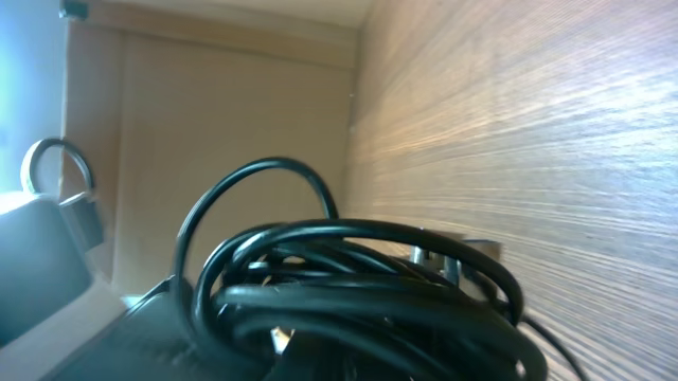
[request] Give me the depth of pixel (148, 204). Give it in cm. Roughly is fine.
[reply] 90 cm.
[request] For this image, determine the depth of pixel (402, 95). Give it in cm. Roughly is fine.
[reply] 52 cm.
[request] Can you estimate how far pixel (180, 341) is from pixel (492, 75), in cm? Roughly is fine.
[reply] 30 cm.
